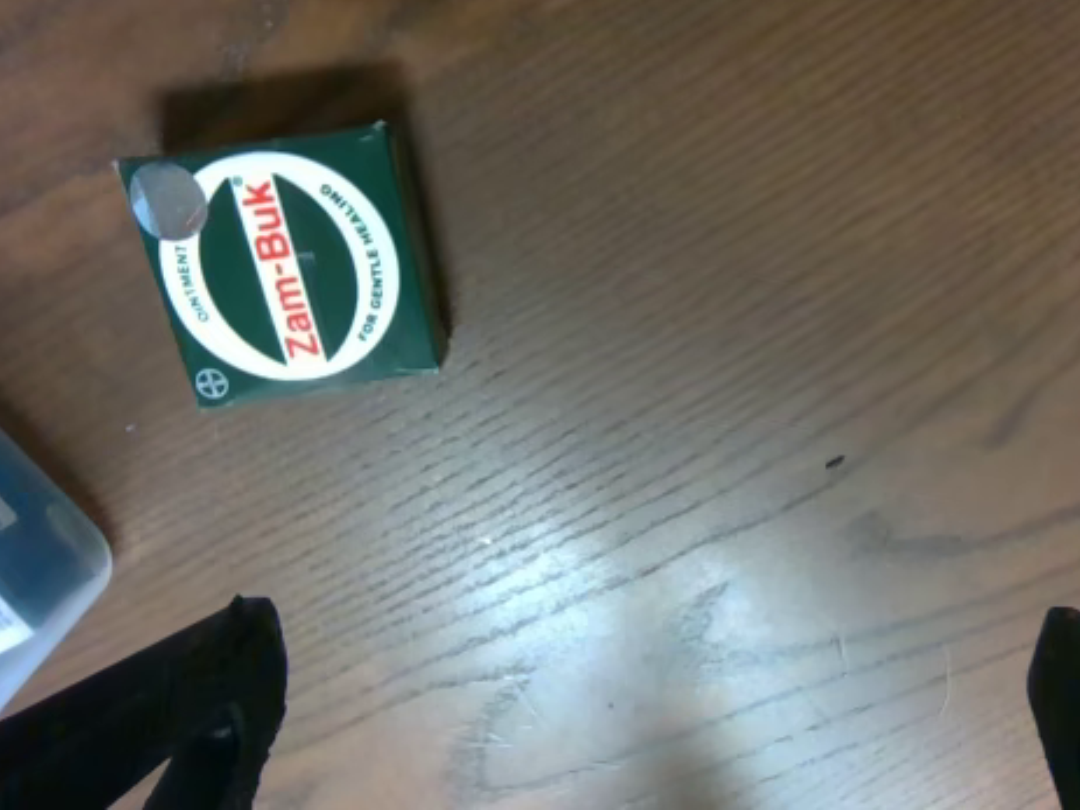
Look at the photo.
How wide should I open the fingers to get around the small box located at <297, 285>?
I'd put it at 6.3 centimetres.
How far is the small box located at <297, 285> from the container located at <12, 549>?
About 11.3 centimetres, straight-line.
